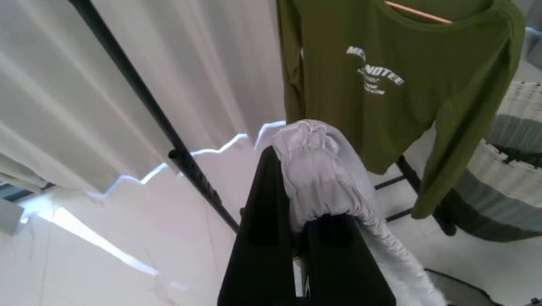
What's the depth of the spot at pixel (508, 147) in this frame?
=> 43.8 in.
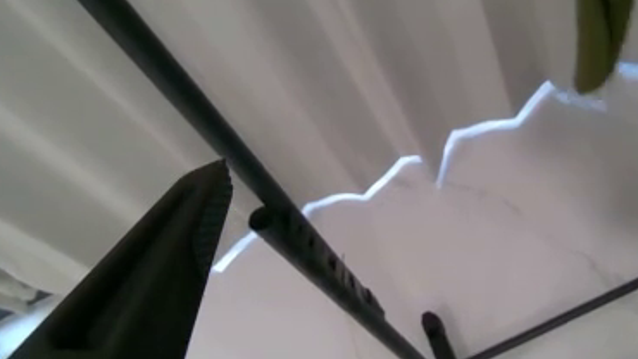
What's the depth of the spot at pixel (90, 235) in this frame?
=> 52.6 in.
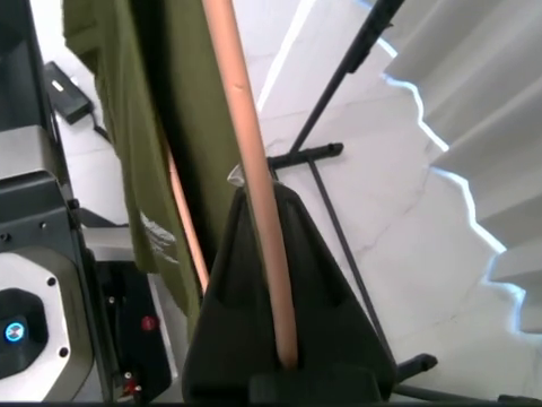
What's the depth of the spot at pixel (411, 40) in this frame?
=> 52.5 in.
